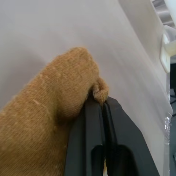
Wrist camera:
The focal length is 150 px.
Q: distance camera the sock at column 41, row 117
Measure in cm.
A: 6.4 cm
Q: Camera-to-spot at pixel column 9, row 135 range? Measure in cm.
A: 5.6 cm
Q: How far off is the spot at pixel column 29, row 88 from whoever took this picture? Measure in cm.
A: 6.5 cm
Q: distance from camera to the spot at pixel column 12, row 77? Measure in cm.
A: 7.8 cm
